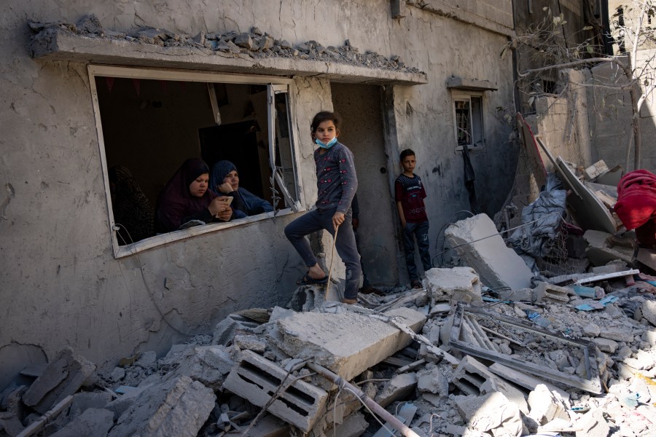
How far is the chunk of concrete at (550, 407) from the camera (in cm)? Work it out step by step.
Edge pixels: (542, 383), (542, 425)
True size ≈ 23.6 cm
Size in the image = 425 - 383 = 42 px
Focal length ≈ 570 px
Depth = focal length × true size / size in the image = 570 × 23.6 / 42 = 320.3 cm
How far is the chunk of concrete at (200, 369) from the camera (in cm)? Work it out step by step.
Edge pixels: (180, 352), (229, 372)
True size ≈ 29.3 cm
Size in the image = √((229 - 180)² + (372 - 352)²) = 53 px
Depth = focal length × true size / size in the image = 570 × 29.3 / 53 = 315.1 cm
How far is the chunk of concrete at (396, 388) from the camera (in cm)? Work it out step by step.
Edge pixels: (379, 405), (415, 373)
True size ≈ 28.6 cm
Size in the image = √((415 - 379)² + (405 - 373)²) = 48 px
Depth = focal length × true size / size in the image = 570 × 28.6 / 48 = 339.6 cm
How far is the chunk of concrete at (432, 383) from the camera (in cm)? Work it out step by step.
Edge pixels: (417, 382), (448, 382)
True size ≈ 18.8 cm
Size in the image = 448 - 417 = 31 px
Depth = focal length × true size / size in the image = 570 × 18.8 / 31 = 345.7 cm
